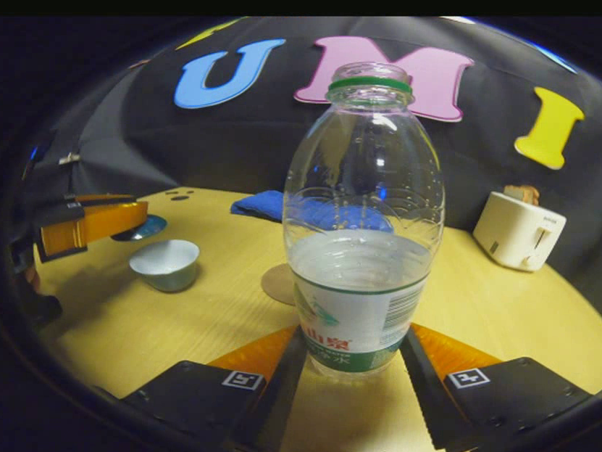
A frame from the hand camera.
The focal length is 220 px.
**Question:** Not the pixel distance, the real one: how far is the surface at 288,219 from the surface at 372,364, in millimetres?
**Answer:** approx 105 millimetres

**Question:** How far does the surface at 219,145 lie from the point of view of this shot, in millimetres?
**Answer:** Roughly 630 millimetres.

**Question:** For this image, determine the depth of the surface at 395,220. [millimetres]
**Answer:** Roughly 72 millimetres.

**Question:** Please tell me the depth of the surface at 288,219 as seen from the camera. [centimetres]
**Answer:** Roughly 9.3 centimetres from the viewpoint.

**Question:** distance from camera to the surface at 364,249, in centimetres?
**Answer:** About 7.6 centimetres.

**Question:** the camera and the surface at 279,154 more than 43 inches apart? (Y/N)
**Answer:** N

